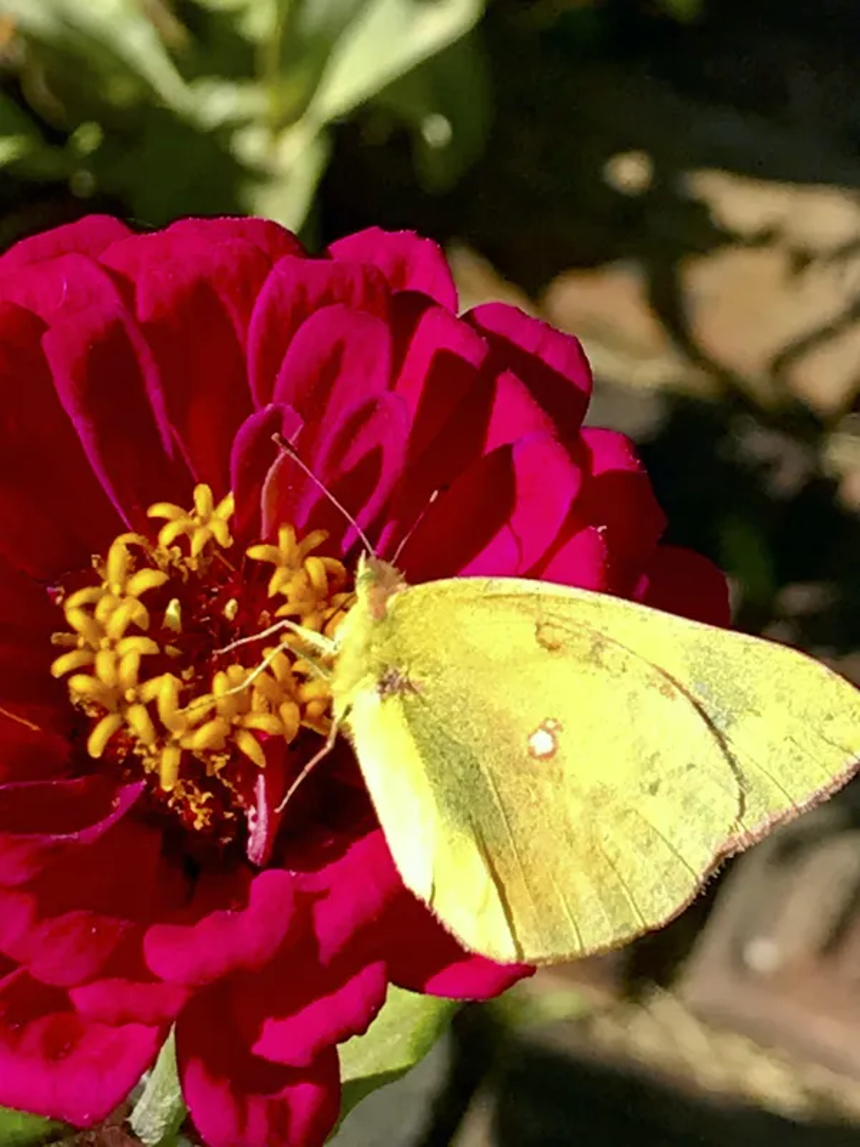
Would a ruler show the butterfly wing located at (581, 759) as wider than 0.04 meters? True or false?
false
Estimate, in the real 3D scene, the distance from the butterfly leg located at (311, 764) to the butterfly antenna located at (323, 489). Answer in a sentence.
The direct distance between the butterfly leg located at (311, 764) and the butterfly antenna located at (323, 489) works out to 0.017 meters.
